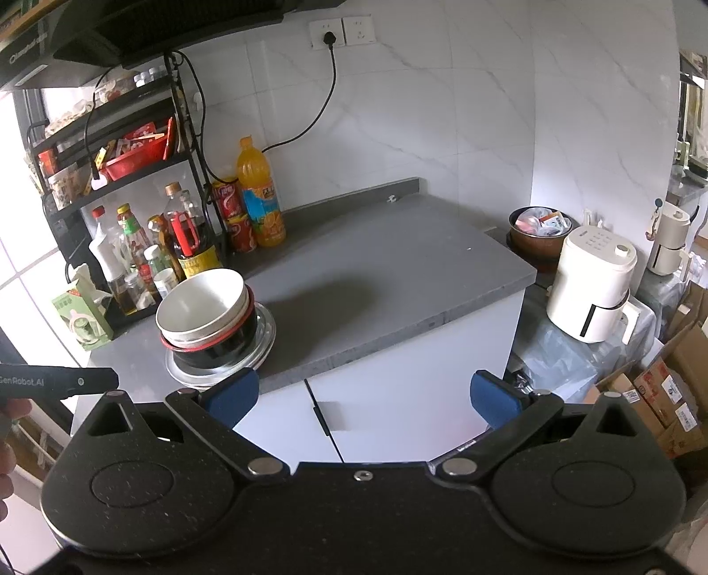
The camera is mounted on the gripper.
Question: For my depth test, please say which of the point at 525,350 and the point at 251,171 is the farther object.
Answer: The point at 525,350

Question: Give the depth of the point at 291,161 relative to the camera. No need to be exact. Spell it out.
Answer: Seven hundred ninety-three millimetres

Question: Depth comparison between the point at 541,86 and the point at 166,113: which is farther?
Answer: The point at 541,86

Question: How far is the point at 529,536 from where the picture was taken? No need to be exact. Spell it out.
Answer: Thirty-five millimetres

